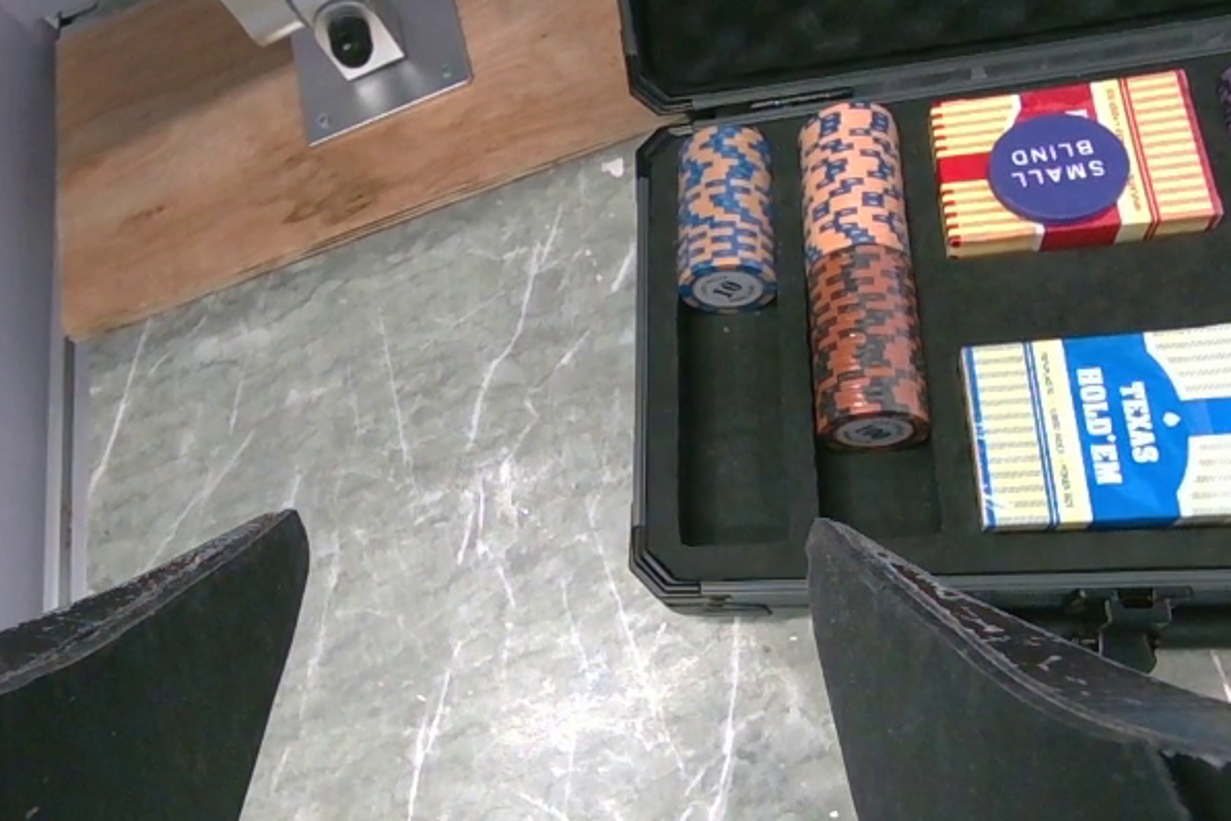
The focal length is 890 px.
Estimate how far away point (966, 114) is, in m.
0.347
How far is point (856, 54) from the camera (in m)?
0.381
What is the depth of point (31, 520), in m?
0.519
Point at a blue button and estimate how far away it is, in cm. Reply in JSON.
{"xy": [1056, 163], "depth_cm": 32.5}
